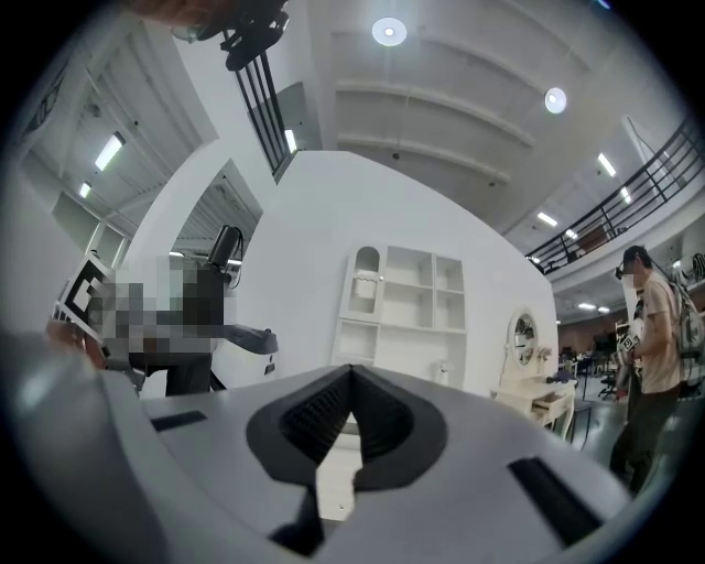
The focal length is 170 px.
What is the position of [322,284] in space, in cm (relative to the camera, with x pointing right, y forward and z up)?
(-28.4, 142.9, -1.1)

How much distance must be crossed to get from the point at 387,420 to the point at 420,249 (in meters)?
1.397

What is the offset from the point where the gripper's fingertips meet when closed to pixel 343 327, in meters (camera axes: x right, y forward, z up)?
(-0.088, 1.225, -0.310)

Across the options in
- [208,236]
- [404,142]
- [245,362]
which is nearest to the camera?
[245,362]

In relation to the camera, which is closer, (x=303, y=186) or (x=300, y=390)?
(x=300, y=390)

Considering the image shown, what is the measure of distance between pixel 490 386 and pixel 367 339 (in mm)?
1323

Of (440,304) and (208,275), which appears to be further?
(440,304)

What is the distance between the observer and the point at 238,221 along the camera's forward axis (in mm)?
2303

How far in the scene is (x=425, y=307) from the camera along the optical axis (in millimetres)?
1266

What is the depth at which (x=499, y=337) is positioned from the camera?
1322mm

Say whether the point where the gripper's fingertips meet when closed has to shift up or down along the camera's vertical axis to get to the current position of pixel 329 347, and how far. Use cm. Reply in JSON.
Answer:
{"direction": "down", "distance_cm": 45.7}

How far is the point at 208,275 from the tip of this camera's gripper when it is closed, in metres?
0.217

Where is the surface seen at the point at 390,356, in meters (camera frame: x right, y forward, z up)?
(0.290, 1.266, -0.592)

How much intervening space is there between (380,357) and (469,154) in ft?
18.937

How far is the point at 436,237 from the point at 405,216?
0.407m

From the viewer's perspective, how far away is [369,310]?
1.130 meters

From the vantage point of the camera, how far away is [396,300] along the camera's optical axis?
141.0 cm

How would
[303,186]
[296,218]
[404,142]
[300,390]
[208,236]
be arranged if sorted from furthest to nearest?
[404,142]
[208,236]
[303,186]
[296,218]
[300,390]

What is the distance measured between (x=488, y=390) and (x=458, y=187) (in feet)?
16.659

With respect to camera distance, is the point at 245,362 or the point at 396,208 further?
the point at 396,208

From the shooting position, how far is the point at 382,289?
1176 mm

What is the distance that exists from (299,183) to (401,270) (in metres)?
1.671

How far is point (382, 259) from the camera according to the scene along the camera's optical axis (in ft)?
4.114

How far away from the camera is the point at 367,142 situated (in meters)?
3.877

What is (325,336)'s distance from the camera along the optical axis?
128.8 cm

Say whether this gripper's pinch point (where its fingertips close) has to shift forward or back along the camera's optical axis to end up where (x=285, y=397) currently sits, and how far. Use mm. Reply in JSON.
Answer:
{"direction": "back", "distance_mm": 43}

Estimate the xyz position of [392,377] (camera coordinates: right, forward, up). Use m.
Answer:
(0.022, 0.089, -0.055)
